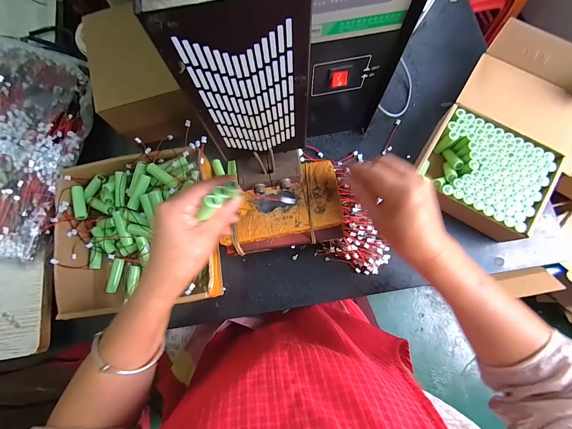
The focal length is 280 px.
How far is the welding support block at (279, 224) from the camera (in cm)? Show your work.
Edge pixels: (221, 239), (343, 218)
Actual size ~ 15.1 cm
Size in pixels = sqrt((343 - 221)**2 + (239 - 218)**2) = 124 px
Depth = focal length * actual size / size in pixels = 280 * 15.1 / 124 = 34.1 cm
